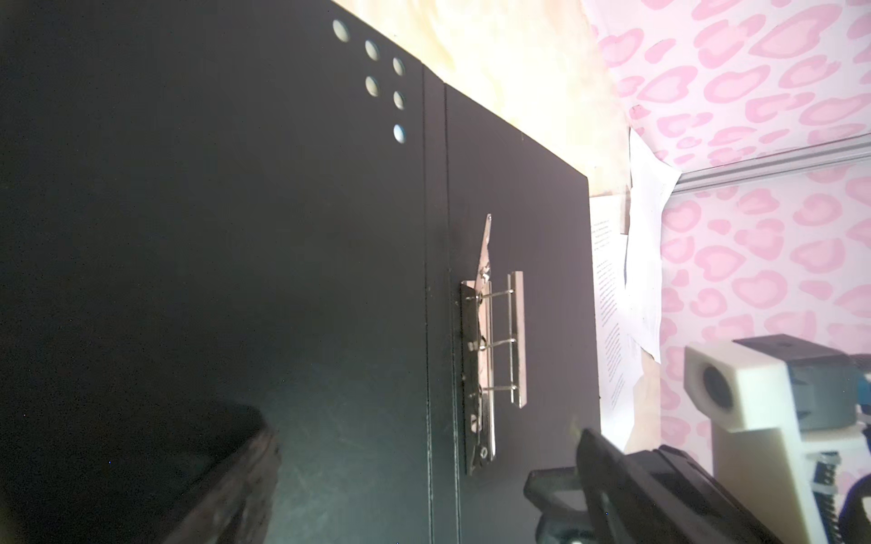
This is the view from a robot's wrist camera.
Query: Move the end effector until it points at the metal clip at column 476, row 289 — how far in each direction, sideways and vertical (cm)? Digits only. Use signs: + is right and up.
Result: (+3.0, +0.4)
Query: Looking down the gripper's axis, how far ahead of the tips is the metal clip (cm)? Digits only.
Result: 8.4
